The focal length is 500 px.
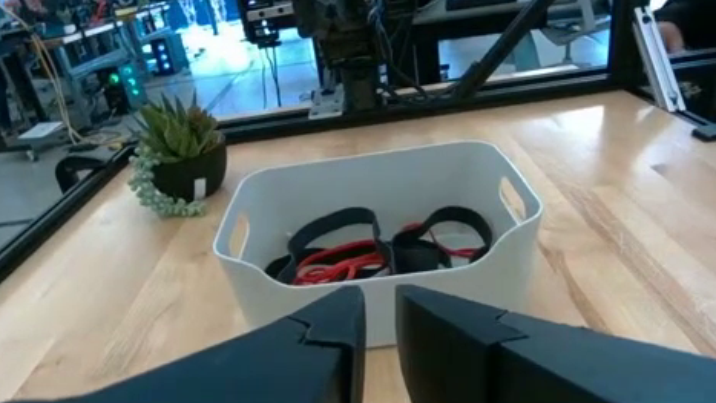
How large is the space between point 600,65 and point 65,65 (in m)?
4.03

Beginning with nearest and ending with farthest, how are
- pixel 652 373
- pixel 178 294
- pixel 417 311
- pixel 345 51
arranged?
pixel 652 373, pixel 417 311, pixel 178 294, pixel 345 51

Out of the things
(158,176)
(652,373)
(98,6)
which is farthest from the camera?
(98,6)

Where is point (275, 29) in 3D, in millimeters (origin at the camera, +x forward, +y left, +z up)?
(542, 91, 187)

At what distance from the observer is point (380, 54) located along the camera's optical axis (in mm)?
699

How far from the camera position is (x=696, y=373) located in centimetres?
4.8

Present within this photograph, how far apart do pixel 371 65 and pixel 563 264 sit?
43.8 centimetres

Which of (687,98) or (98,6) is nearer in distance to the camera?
(687,98)

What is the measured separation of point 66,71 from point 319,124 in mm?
3815

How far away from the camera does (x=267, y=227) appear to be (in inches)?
15.53

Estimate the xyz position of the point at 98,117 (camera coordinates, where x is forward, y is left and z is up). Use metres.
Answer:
(4.081, 2.194, 0.713)

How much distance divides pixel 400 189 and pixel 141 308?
0.23 metres

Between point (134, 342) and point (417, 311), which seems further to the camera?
point (134, 342)

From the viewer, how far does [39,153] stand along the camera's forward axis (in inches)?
149.32

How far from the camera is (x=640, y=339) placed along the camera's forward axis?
0.29 m

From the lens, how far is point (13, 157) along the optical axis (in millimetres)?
3853

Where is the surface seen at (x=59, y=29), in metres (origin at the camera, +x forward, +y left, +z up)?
(3.755, 2.335, 1.341)

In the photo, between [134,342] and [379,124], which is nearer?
[134,342]

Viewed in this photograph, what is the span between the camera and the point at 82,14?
3.85 m

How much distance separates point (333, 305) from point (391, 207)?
0.32 m

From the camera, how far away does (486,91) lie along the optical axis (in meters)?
0.73

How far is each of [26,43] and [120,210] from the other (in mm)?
3789

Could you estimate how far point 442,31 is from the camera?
1.16 m
